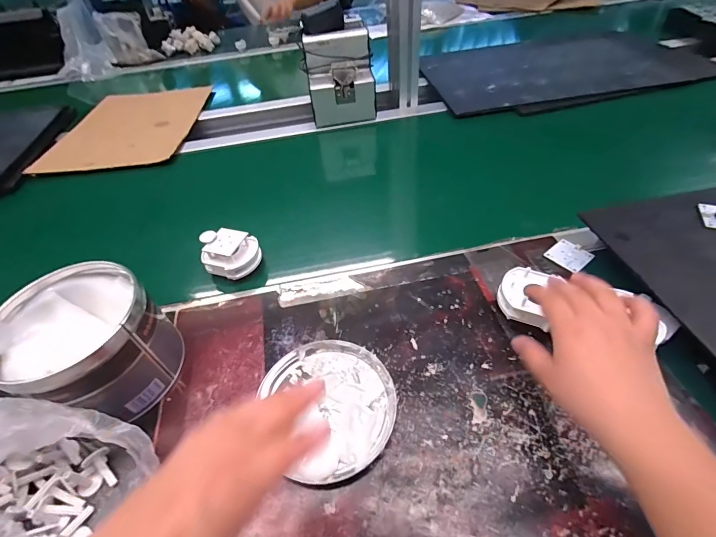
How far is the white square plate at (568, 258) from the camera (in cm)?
45.5
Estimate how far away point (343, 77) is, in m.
0.687
